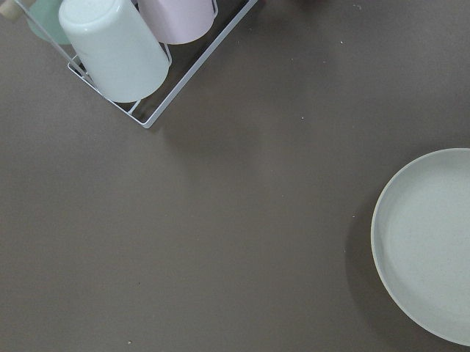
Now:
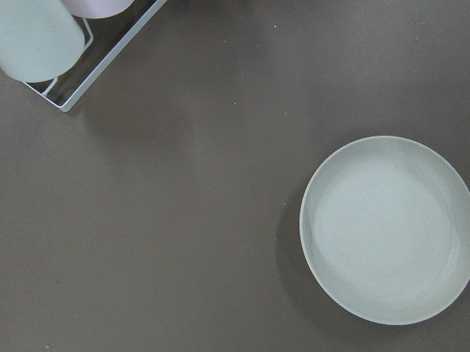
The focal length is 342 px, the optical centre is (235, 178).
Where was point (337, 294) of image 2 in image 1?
[411, 310]
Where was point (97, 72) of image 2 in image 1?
[175, 91]
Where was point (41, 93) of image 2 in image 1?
[127, 112]
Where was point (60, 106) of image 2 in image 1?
[143, 123]
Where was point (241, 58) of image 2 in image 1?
[308, 74]
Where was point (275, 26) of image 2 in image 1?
[341, 42]
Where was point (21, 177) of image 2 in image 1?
[109, 186]
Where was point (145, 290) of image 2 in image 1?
[217, 296]
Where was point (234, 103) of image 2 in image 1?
[302, 117]
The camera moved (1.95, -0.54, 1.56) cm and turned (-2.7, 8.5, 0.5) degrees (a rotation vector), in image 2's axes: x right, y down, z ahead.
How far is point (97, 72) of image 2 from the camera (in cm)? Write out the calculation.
Same point in image 1: (175, 91)
Lens distortion: small
Corrected for the turn = (175, 91) rotated by (2.7, -8.5, -0.5) degrees = (119, 71)
Disparity in x = 119 - 97 = 22 px
Pixels from centre = 119 - 235 = -116 px
Depth = (focal length × move right - pixels from centre × move ahead) / disparity = (342 × 1.95 - (-116) × 1.56) / 22 = (666.9 - (-180.96)) / 22 = 847.86 / 22 = 38.5 cm
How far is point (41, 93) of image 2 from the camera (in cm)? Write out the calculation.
Same point in image 1: (127, 112)
Lens distortion: small
Corrected for the turn = (127, 112) rotated by (2.7, -8.5, -0.5) degrees = (66, 92)
Disparity in x = 66 - 41 = 25 px
Pixels from centre = 66 - 235 = -169 px
Depth = (focal length × move right - pixels from centre × move ahead) / disparity = (342 × 1.95 - (-169) × 1.56) / 25 = (666.9 - (-263.64)) / 25 = 930.54 / 25 = 37.2 cm
